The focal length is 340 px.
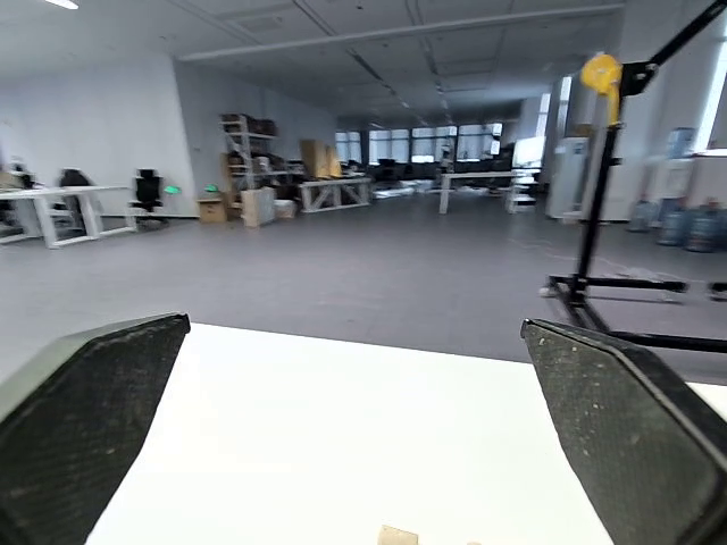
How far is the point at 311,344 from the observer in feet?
1.535

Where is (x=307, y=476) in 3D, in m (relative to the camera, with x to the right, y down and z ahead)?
(-0.045, 0.143, 0.276)

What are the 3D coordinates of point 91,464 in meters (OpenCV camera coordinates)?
(-0.048, 0.029, 0.060)

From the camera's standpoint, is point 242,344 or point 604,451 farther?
point 242,344

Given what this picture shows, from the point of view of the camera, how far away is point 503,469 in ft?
0.910

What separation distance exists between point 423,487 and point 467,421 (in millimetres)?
87

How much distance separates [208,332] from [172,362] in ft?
1.506

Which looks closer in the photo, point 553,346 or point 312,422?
point 553,346

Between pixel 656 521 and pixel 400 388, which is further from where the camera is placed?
pixel 400 388

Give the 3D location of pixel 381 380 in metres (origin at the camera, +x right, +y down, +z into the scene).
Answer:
(0.020, 0.095, 0.390)

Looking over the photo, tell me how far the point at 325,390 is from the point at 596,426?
1.086 feet

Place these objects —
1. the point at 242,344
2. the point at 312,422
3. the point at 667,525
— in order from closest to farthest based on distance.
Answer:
the point at 667,525, the point at 312,422, the point at 242,344

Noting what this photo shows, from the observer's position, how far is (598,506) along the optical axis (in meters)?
0.067

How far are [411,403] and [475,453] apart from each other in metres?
0.079

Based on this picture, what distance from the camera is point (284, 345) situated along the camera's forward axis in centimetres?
46.6

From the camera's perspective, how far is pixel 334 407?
0.351 meters

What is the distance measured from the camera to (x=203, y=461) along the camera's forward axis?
0.291 m

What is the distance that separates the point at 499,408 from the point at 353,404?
146 millimetres

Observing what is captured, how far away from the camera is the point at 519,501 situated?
25.2cm

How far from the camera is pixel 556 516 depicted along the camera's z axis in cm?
24.0

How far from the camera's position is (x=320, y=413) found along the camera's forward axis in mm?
342

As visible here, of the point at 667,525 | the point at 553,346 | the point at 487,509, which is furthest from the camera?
the point at 487,509

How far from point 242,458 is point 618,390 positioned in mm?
301
